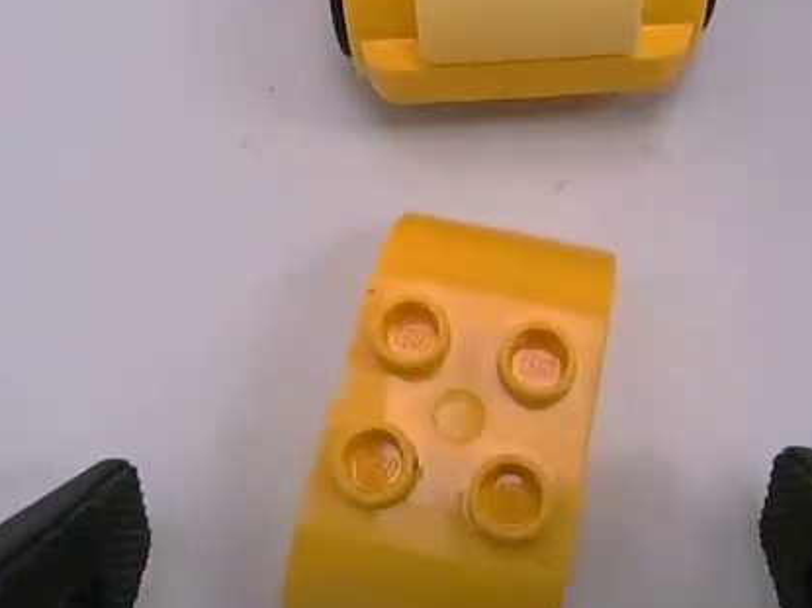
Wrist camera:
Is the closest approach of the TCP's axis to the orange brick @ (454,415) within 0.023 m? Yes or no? Yes.
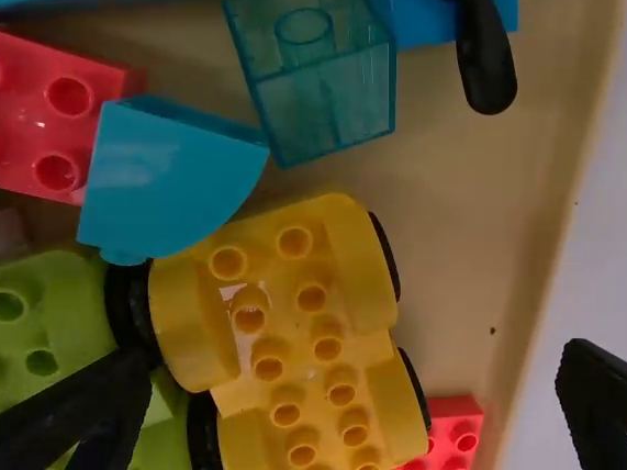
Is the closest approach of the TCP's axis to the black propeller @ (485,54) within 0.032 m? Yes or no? No.
